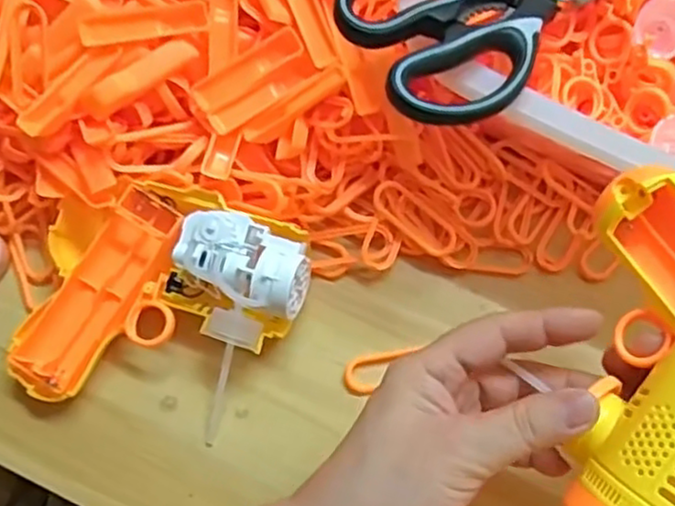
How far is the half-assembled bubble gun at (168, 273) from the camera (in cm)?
35.7
